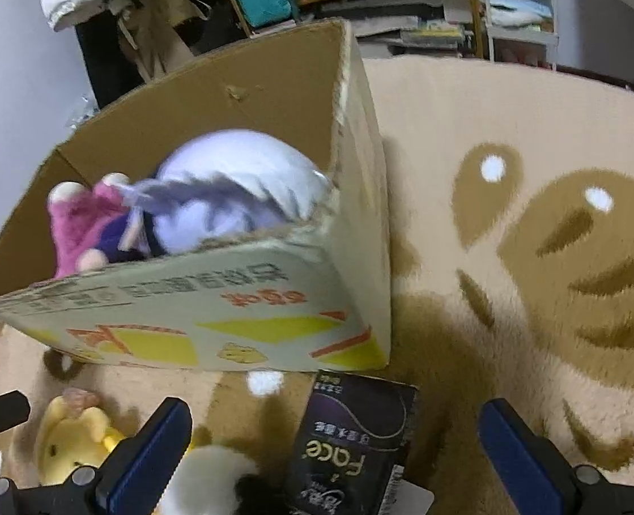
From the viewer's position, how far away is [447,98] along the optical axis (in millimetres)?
279

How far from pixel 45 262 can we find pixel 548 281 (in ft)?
1.094

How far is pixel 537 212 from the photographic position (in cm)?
18.0

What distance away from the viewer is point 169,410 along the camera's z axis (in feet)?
0.293

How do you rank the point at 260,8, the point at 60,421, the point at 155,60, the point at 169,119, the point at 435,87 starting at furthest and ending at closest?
the point at 155,60 > the point at 260,8 > the point at 435,87 > the point at 169,119 > the point at 60,421

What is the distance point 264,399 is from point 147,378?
0.089 meters

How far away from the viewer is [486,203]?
7.69 inches

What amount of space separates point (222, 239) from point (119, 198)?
156 millimetres

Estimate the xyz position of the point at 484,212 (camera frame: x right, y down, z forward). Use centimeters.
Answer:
(9.9, -2.9, 19.2)

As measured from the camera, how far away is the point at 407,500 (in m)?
0.120

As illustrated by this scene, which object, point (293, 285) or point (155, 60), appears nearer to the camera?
point (293, 285)

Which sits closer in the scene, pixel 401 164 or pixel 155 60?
pixel 401 164

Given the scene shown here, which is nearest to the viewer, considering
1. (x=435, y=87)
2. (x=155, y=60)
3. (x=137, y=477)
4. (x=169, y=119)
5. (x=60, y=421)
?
(x=137, y=477)

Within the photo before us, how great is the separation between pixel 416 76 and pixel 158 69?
98.6 centimetres

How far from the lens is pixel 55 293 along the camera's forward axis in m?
0.108

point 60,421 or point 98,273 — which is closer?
point 98,273

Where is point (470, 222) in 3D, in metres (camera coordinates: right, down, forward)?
(0.089, -0.022, 0.190)

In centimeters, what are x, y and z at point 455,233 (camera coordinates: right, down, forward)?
(7.9, -1.5, 19.0)

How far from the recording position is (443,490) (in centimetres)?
11.8

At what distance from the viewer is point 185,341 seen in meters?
0.143

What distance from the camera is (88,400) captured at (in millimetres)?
191

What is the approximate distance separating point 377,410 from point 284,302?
61 mm

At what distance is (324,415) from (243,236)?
91 millimetres
